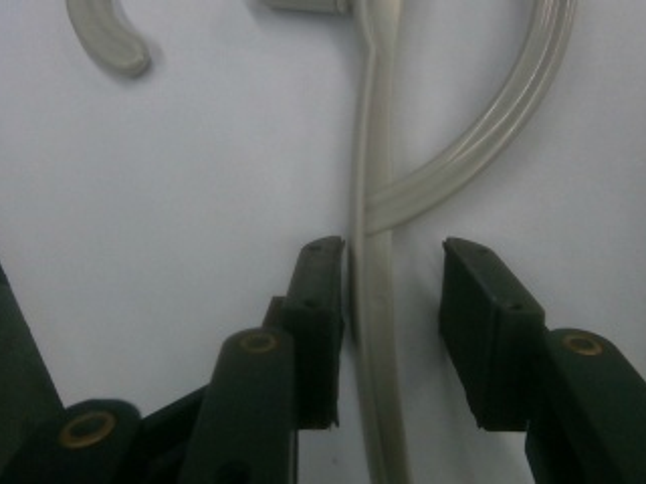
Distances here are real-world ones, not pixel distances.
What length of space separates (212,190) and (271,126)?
0.023 metres

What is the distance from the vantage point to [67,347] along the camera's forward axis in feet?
0.387

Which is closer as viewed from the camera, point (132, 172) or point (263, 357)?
point (263, 357)

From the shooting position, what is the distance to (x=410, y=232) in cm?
10.9

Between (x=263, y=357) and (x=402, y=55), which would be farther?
(x=402, y=55)

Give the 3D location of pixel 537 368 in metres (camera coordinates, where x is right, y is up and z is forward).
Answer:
(0.034, -0.020, 0.066)

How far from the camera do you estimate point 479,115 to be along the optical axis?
0.106 m

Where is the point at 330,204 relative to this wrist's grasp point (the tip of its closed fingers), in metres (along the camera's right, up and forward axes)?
(-0.014, 0.018, 0.001)

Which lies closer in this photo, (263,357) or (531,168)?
(263,357)

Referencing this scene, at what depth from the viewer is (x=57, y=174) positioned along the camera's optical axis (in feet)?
0.406

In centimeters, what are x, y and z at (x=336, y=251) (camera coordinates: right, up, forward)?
(0.3, -0.2, 9.8)

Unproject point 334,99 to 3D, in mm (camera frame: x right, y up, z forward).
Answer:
(3, 38, 116)

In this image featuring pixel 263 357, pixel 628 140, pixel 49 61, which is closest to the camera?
pixel 263 357

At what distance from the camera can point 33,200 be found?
0.407ft

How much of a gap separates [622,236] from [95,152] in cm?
13.9

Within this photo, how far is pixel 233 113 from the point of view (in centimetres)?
11.9

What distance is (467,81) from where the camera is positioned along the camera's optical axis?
0.367ft

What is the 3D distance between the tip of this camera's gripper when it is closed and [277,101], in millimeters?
55

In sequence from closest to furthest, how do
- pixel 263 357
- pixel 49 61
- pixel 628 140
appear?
pixel 263 357 → pixel 628 140 → pixel 49 61

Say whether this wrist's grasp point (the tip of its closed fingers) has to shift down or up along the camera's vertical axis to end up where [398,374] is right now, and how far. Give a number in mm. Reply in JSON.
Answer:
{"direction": "down", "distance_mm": 23}

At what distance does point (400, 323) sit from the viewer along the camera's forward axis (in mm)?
107

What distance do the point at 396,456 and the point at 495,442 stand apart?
2.4 centimetres

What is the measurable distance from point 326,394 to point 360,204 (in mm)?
49

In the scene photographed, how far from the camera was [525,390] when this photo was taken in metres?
0.069

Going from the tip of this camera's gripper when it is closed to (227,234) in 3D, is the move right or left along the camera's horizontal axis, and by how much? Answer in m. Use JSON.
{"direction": "left", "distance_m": 0.041}

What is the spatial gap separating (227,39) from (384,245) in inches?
2.83

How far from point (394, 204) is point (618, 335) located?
62mm
